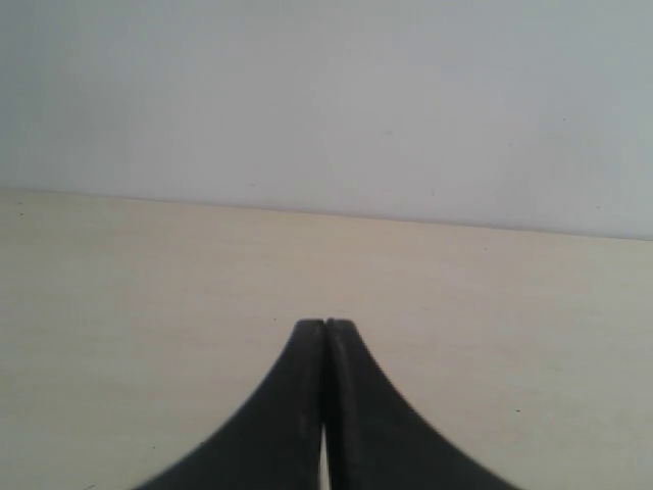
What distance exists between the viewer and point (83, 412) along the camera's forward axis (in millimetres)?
362

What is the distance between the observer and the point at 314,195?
706mm

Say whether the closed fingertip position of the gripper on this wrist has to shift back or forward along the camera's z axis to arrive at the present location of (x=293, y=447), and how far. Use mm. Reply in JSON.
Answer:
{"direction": "back", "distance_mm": 52}

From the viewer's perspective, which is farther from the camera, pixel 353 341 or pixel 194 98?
pixel 194 98

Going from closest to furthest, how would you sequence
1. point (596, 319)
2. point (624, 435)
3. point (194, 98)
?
point (624, 435) < point (596, 319) < point (194, 98)

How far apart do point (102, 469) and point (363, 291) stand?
0.982 ft

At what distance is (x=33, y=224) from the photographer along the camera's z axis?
59.9cm

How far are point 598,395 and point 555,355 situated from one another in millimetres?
52

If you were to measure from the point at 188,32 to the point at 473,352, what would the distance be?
1.555 ft

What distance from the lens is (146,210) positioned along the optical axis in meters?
0.663

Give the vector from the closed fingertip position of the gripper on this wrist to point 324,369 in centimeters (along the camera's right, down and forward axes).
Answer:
(-0.2, -0.4, -2.3)

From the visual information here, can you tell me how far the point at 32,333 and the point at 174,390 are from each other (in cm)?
14.4

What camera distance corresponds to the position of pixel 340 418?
0.263ft

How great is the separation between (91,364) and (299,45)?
0.415 m

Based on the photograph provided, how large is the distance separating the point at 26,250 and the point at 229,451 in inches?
22.41

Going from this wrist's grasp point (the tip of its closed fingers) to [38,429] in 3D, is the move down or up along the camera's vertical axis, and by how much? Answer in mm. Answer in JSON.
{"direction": "down", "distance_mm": 109}

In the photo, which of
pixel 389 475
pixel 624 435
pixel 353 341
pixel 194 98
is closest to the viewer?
pixel 389 475

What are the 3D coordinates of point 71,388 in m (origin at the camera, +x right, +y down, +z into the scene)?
(-0.190, 0.125, 0.381)

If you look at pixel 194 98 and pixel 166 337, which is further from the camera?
pixel 194 98

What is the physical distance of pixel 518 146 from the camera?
690 millimetres

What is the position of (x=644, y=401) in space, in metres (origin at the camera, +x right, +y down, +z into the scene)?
(0.276, 0.155, 0.438)

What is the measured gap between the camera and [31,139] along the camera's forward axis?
64.8 cm

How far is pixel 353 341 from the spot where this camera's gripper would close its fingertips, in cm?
1.8

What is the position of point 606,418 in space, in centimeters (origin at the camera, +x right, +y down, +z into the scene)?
(23.0, 16.0, 41.5)

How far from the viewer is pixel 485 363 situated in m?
0.459

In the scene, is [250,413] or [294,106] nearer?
[250,413]

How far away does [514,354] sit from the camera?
1.562 ft
